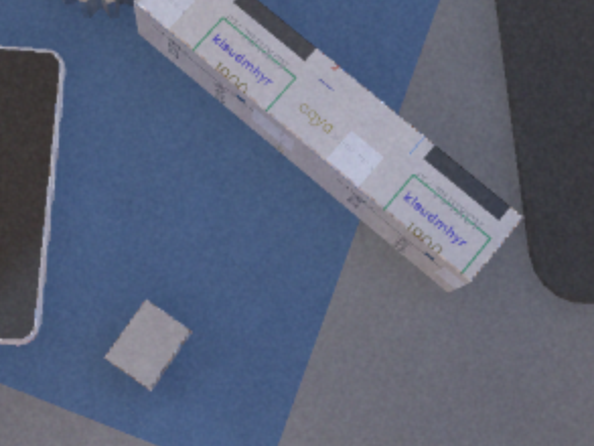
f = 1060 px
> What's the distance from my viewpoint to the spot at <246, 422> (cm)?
It's about 48.7 cm away.
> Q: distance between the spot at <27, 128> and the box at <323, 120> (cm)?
Roughly 14.1 cm.
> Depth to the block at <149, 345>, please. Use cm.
Roughly 46.8 cm from the viewpoint.
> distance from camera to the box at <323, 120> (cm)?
About 46.9 cm from the camera.
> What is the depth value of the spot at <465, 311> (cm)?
Approximately 50.6 cm.
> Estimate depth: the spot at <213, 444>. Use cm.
Close to 48.4 cm.
